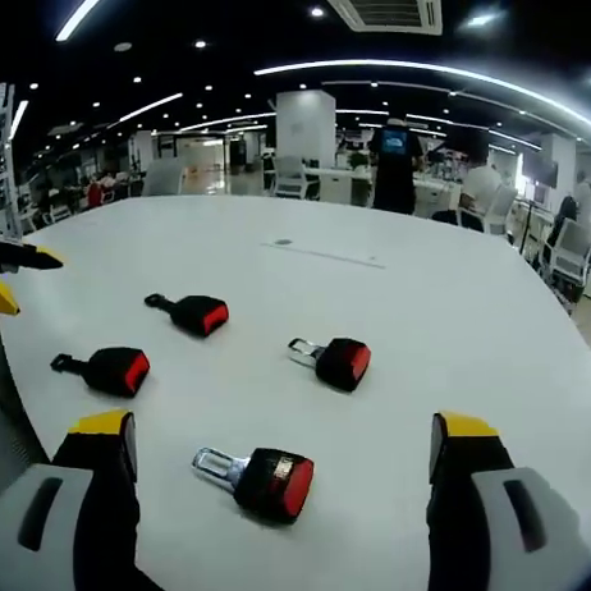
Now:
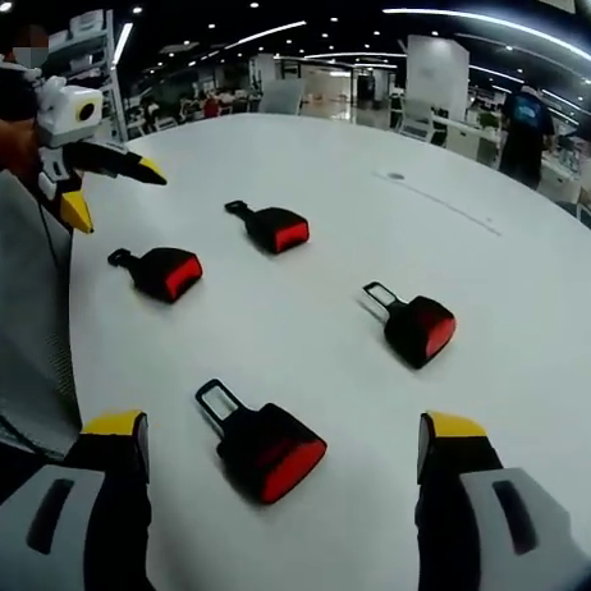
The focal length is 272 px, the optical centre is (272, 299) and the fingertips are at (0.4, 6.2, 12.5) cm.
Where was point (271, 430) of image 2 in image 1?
[270, 466]
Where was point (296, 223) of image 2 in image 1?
[216, 306]
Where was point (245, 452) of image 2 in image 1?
[257, 488]
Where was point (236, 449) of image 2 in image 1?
[247, 491]
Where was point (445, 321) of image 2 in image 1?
[360, 350]
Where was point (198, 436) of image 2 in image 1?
[211, 496]
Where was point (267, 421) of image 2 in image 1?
[264, 462]
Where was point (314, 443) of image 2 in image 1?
[304, 462]
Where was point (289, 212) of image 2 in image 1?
[206, 298]
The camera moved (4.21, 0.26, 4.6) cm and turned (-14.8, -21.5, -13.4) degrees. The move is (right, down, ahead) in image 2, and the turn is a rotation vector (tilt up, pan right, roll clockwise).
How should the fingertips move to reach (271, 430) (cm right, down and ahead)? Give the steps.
Match in image 1: (270, 466)
Lens distortion: too large to triangulate
Estimated depth: about 14.2 cm
Right of the camera: about -0.1 cm
Down from the camera: about 7.4 cm
From the fingertips = (right, down, depth) - fingertips = (-0.1, 7.4, 14.2) - (0.4, 6.2, 12.5) = (-0.5, 1.2, 1.7) cm
Between the fingers? no
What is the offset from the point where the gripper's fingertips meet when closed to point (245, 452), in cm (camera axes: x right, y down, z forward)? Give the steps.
Match in image 1: (257, 488)
Lens distortion: too large to triangulate
Estimated depth: about 13.4 cm
Right of the camera: about -1.5 cm
Down from the camera: about 8.5 cm
From the fingertips = (right, down, depth) - fingertips = (-1.5, 8.5, 13.4) - (0.4, 6.2, 12.5) = (-1.9, 2.3, 0.9) cm
Between the fingers? no
